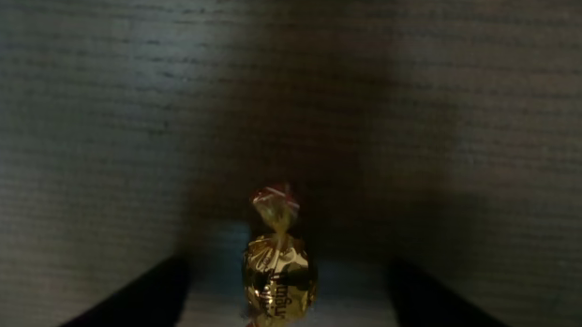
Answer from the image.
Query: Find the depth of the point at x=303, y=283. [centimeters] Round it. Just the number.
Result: 8
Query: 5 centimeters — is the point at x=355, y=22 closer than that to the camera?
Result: no
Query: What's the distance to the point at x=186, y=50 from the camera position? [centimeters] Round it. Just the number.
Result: 7
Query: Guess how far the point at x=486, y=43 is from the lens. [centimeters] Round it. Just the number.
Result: 7
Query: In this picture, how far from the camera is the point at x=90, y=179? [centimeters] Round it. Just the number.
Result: 8
